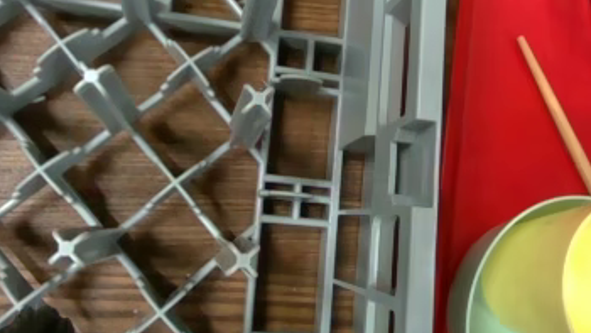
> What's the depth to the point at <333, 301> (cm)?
26.6 centimeters or so.
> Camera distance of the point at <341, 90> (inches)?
That's 10.6 inches.
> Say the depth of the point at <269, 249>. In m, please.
That's 0.271 meters.
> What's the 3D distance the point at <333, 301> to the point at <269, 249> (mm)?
Best guess: 40 millimeters.
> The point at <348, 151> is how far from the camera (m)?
Looks like 0.265 meters.
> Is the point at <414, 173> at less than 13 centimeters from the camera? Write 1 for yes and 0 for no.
0
